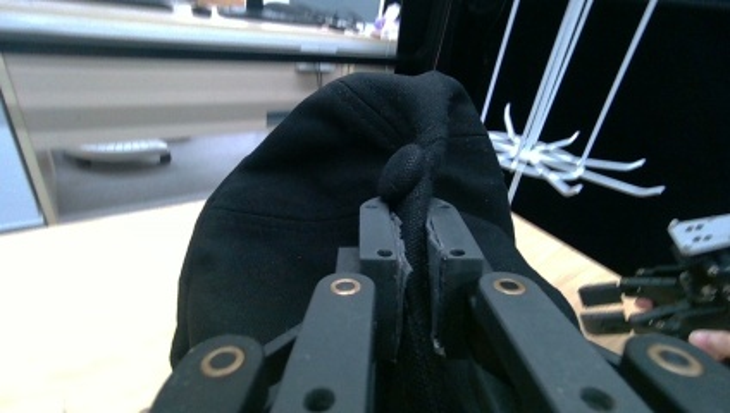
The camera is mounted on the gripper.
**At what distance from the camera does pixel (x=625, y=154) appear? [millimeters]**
1076 mm.

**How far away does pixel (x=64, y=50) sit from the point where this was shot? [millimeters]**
990 mm.

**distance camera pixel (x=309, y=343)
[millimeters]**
61 mm.

